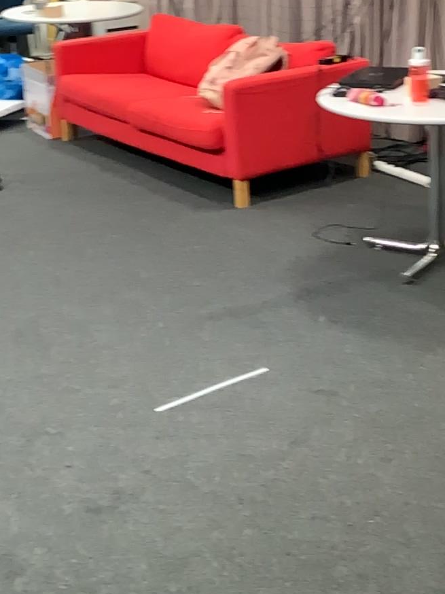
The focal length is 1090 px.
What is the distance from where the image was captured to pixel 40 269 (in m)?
4.69

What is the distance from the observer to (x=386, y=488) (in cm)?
299

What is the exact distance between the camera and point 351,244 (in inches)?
190

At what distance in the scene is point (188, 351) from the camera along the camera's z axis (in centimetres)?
386

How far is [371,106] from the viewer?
419 centimetres

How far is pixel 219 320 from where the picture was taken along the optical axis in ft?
13.5

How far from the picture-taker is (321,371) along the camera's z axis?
144 inches

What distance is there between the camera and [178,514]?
2.92 meters

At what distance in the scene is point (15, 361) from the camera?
3.83 meters
